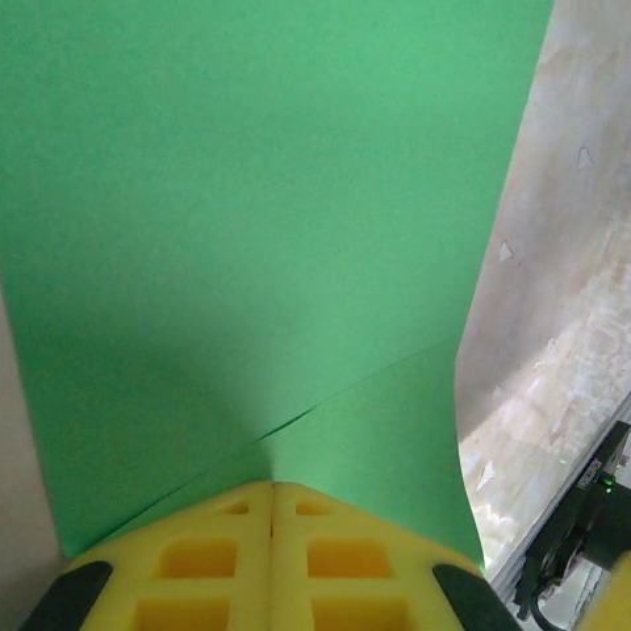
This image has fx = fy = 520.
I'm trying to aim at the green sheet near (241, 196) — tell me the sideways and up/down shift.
Left 4 mm, up 56 mm.

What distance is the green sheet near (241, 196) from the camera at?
Roughly 69 mm.

